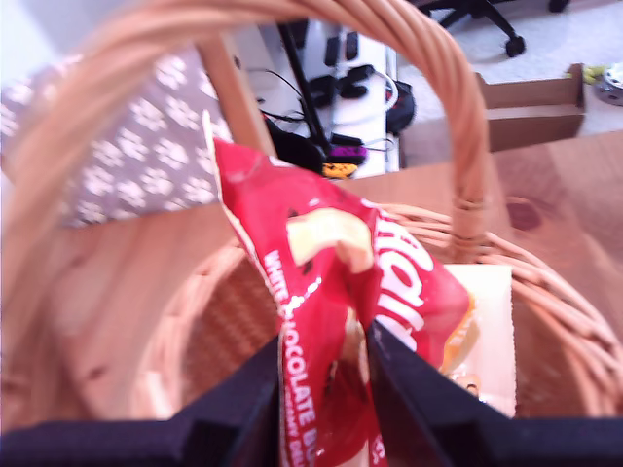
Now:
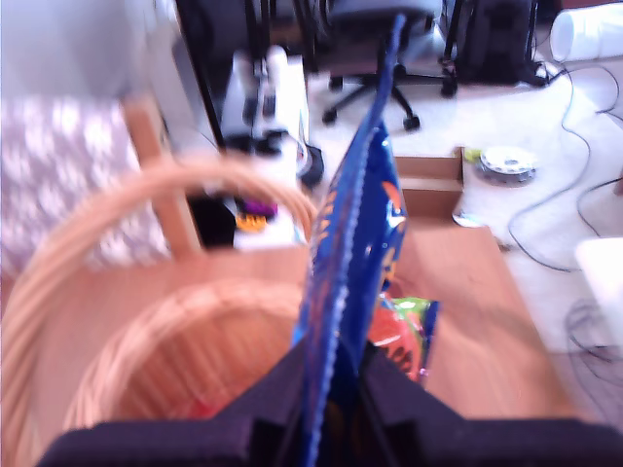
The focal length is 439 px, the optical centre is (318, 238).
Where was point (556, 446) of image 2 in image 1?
on the gripper
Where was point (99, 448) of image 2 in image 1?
on the gripper
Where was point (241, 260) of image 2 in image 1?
hidden
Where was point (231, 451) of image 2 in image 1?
on the gripper
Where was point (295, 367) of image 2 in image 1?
on the gripper
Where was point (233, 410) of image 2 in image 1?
on the gripper
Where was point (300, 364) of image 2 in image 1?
on the gripper
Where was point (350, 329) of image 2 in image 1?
on the gripper
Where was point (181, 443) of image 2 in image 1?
on the gripper
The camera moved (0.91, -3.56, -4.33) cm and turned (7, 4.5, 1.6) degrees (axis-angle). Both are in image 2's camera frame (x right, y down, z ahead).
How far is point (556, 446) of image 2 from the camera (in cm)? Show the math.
In image 1: it moves with the camera, so can't triangulate
Estimated depth ≈ 5.3 cm
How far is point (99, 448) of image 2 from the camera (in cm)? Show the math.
In image 1: it moves with the camera, so can't triangulate
Estimated depth ≈ 5.4 cm
